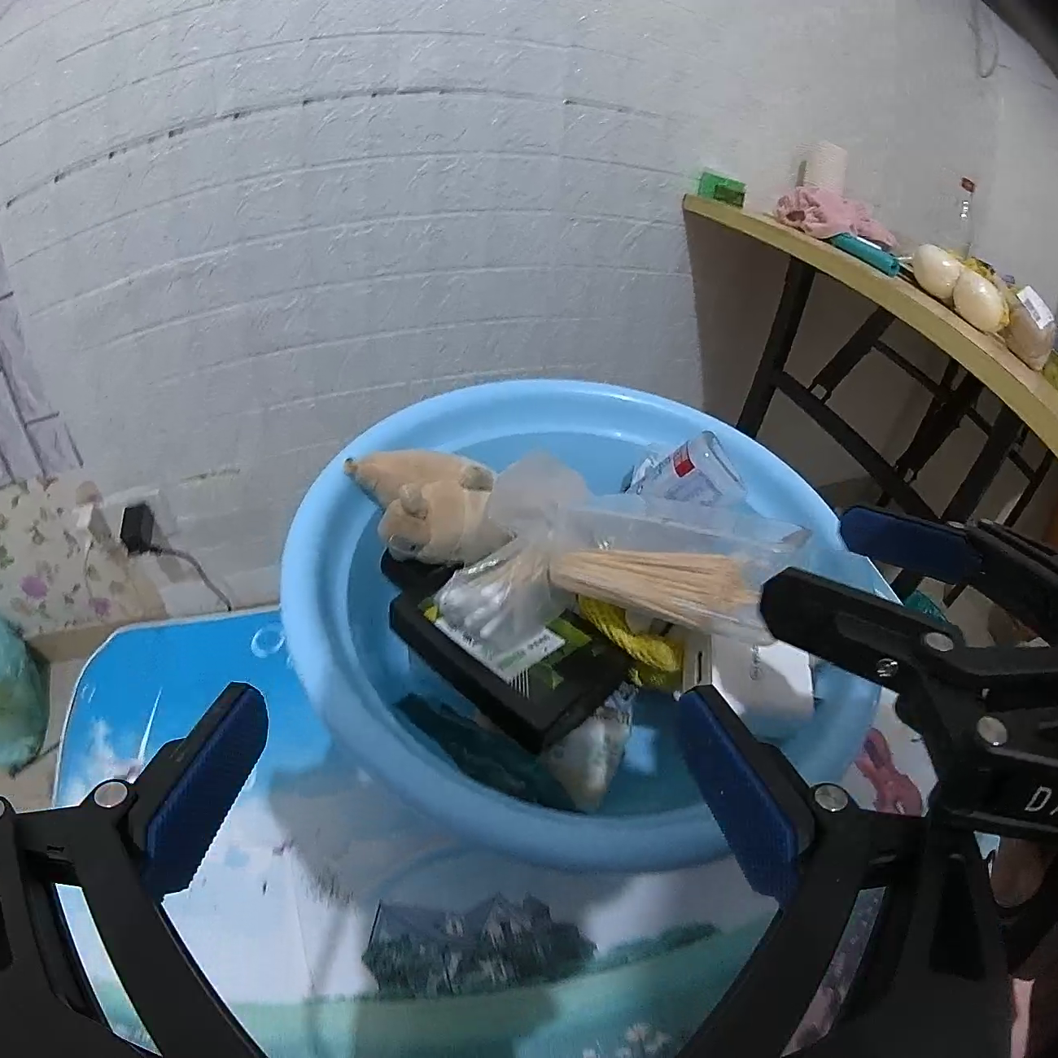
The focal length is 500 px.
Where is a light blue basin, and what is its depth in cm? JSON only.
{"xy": [653, 820], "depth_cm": 11.7}
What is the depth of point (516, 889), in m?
0.17
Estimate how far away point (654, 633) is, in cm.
18.1
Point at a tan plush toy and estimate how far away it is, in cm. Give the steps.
Pixel: (435, 523)
Edge pixels: (441, 480), (444, 564)
Span in the image = √((444 − 441)² + (564 − 480)²) = 84 px
Actual span ≈ 3.5 cm
Depth = focal length × actual span / span in the image = 500 × 3.5 / 84 = 20.8 cm
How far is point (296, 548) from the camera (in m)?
0.18
